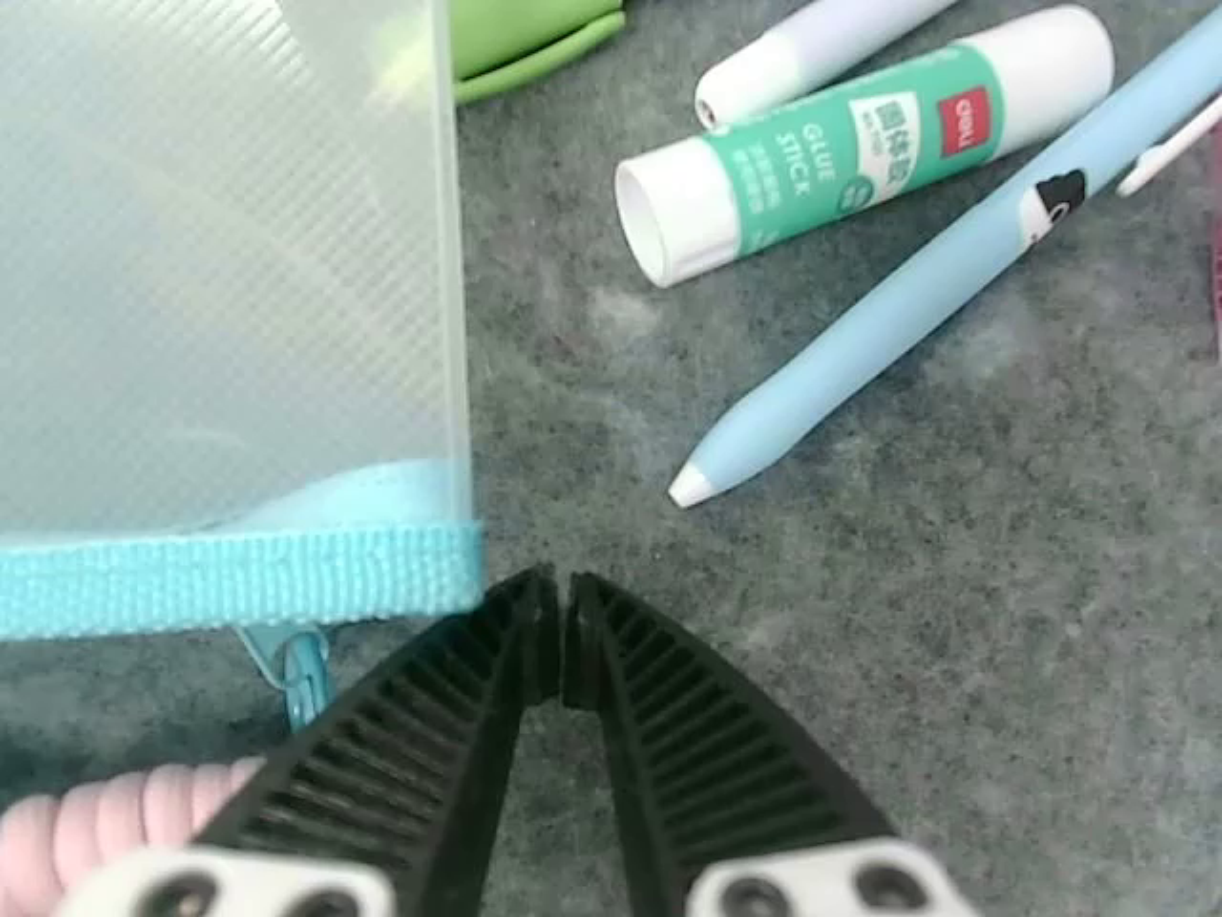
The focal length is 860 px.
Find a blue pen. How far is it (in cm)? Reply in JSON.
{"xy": [995, 234], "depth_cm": 14.9}
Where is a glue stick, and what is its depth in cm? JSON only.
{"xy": [718, 195], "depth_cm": 13.9}
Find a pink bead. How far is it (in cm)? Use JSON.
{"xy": [27, 826], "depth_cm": 12.2}
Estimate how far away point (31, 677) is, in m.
0.129
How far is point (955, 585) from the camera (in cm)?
14.9
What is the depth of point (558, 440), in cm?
14.0
